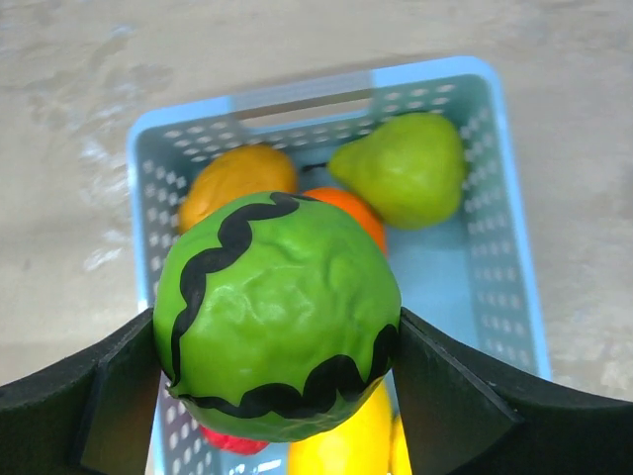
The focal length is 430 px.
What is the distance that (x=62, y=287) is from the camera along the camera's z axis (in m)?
0.326

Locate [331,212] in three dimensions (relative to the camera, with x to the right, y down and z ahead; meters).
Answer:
(0.004, -0.008, 0.135)

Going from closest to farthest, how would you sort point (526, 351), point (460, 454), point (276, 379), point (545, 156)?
point (460, 454)
point (276, 379)
point (526, 351)
point (545, 156)

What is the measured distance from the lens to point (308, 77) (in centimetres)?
32.8

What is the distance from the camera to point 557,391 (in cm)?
7.7

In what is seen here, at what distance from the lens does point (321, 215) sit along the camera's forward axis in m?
0.132

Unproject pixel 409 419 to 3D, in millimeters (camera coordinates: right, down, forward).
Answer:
(25, 50, 119)

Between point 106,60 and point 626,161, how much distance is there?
0.397 metres

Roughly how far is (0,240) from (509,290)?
1.239 ft

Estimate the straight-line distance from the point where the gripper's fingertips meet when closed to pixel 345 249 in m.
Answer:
0.039

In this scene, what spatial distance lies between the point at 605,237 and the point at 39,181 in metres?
0.428

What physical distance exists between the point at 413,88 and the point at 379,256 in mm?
144

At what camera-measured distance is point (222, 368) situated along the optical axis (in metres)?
0.109

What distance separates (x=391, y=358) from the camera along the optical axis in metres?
0.129

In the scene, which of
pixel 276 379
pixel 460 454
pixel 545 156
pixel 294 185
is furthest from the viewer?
pixel 545 156

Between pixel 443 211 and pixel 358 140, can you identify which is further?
pixel 358 140

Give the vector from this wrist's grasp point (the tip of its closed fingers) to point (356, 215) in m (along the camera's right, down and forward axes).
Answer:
(0.036, -0.041, 0.106)

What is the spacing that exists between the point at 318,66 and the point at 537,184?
17.9 centimetres

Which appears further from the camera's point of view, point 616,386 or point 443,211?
point 616,386

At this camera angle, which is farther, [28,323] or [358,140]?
[28,323]

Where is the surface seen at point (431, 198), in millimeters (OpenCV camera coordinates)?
(64, -22, 248)

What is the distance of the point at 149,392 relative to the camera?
0.114m

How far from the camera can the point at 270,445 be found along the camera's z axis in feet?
0.993

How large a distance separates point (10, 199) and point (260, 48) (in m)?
0.239

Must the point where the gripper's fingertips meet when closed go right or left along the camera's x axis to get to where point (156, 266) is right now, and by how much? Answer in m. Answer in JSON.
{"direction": "left", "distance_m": 0.082}

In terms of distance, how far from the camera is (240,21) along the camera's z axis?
33.5cm

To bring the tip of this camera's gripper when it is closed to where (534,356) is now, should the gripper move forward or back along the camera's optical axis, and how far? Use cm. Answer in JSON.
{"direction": "forward", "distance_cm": 7.4}
